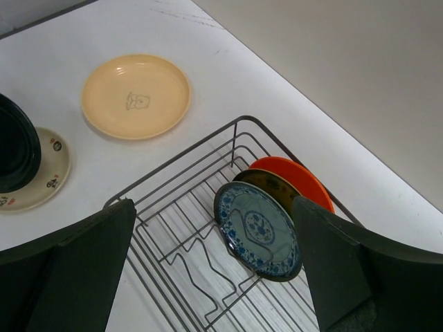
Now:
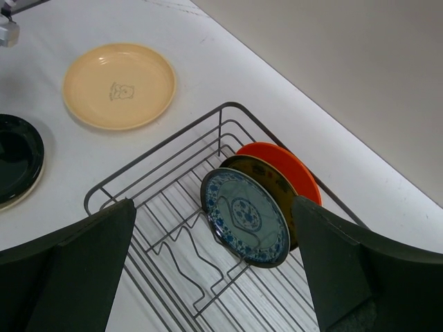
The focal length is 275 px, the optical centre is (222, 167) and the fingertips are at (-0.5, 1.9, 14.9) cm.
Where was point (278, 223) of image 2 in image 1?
[292, 238]
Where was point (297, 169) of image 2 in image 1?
[312, 184]
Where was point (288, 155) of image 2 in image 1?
[303, 171]
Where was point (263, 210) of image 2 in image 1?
[276, 224]
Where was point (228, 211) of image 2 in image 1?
[241, 224]
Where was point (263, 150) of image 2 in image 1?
[277, 165]
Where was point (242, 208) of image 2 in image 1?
[255, 221]
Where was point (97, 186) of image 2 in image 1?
[115, 196]
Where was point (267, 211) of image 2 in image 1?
[280, 225]
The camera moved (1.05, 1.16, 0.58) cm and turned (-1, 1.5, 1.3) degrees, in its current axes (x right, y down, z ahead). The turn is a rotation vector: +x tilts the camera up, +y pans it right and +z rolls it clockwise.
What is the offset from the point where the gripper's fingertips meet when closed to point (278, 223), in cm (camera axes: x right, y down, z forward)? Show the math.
Same point in image 1: (292, 238)
Lens distortion: small
Without the rotation = (292, 238) rotated by (1, -1.5, -1.3) degrees = (286, 231)
Shift in x = 286 − 278 = 8 px, too small to triangulate
Estimated depth ≈ 32.9 cm
Right of the camera = (x − centre x) × depth ÷ focal length = (278 − 222) × 32.9 ÷ 275 = 6.7 cm
Down from the camera = (y − centre y) × depth ÷ focal length = (223 − 167) × 32.9 ÷ 275 = 6.7 cm
From the fingertips = (right, down, depth) − fingertips = (6.7, 6.7, 32.9) − (-0.5, 1.9, 14.9) = (7.2, 4.8, 18.0) cm
Between the fingers? no
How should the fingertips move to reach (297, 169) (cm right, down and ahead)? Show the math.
Same point in image 1: (312, 184)
Lens distortion: small
Without the rotation = (312, 184) rotated by (1, -1.5, -1.3) degrees = (304, 177)
Shift in y = 177 − 169 = 8 px, too small to triangulate
Estimated depth ≈ 33.0 cm
Right of the camera ≈ 9.1 cm
Down from the camera ≈ 0.1 cm
From the fingertips = (right, down, depth) − fingertips = (9.1, 0.1, 33.0) − (-0.5, 1.9, 14.9) = (9.6, -1.8, 18.1) cm
Between the fingers? no
